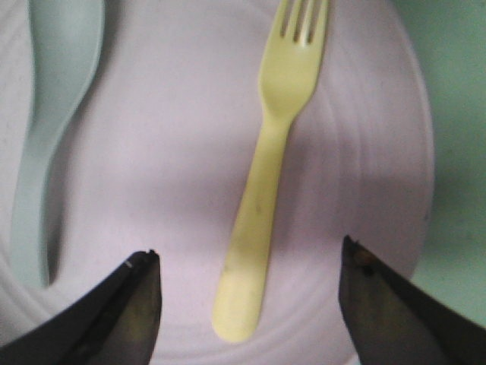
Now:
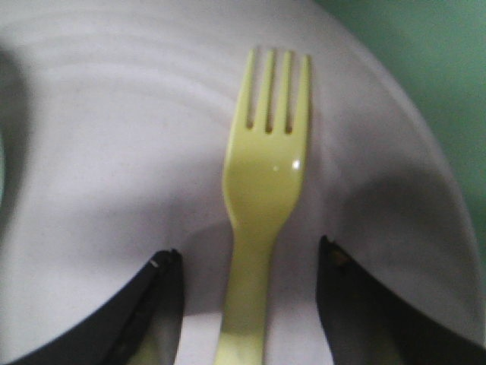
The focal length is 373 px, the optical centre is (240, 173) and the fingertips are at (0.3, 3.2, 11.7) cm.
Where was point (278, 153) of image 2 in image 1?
[300, 57]
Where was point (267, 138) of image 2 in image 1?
[294, 45]
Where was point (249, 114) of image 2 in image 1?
[283, 25]
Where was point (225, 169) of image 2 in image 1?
[261, 66]
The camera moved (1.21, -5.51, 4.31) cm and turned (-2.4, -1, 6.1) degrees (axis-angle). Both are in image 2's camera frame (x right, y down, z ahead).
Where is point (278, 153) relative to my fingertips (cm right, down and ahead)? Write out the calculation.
In image 1: (300, 57)
Lens distortion: small
Without the rotation = (300, 57) rotated by (2.4, 1, -6.1) degrees = (294, 33)
Shift in y = 33 − 153 = -120 px
Pixels from centre = 33 − 173 = -140 px
Depth = (focal length × move down − pixels from centre × move ahead) ÷ shift = (373 × (-5.51) − (-140) × 4.31) ÷ (-120) = (-2055.23 − (-603.4)) ÷ (-120) = -1451.83 ÷ (-120) = 12.1 cm
Right of the camera = (x − centre x) × depth ÷ focal length = (278 − 240) × 12.1 ÷ 373 = 1.2 cm
Down from the camera = (y − centre y) × depth ÷ focal length = (153 − 173) × 12.1 ÷ 373 = -0.6 cm
Offset = (right, down, depth) − fingertips = (1.2, -0.6, 12.1) − (0.3, 3.2, 11.7) = (0.9, -3.8, 0.4) cm
Between the fingers? no
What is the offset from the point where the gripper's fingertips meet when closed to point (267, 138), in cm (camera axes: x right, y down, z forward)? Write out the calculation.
In image 1: (294, 45)
Lens distortion: small
Without the rotation = (294, 45) rotated by (2.4, 1, -6.1) degrees = (287, 21)
Shift in y = 21 − 138 = -117 px
Pixels from centre = 21 − 173 = -152 px
Depth = (focal length × move down − pixels from centre × move ahead) ÷ shift = (373 × (-5.51) − (-152) × 4.31) ÷ (-117) = (-2055.23 − (-655.12)) ÷ (-117) = -1400.11 ÷ (-117) = 12.0 cm
Right of the camera = (x − centre x) × depth ÷ focal length = (267 − 240) × 12.0 ÷ 373 = 0.9 cm
Down from the camera = (y − centre y) × depth ÷ focal length = (138 − 173) × 12.0 ÷ 373 = -1.1 cm
Offset = (right, down, depth) − fingertips = (0.9, -1.1, 12.0) − (0.3, 3.2, 11.7) = (0.6, -4.3, 0.3) cm
Between the fingers? no
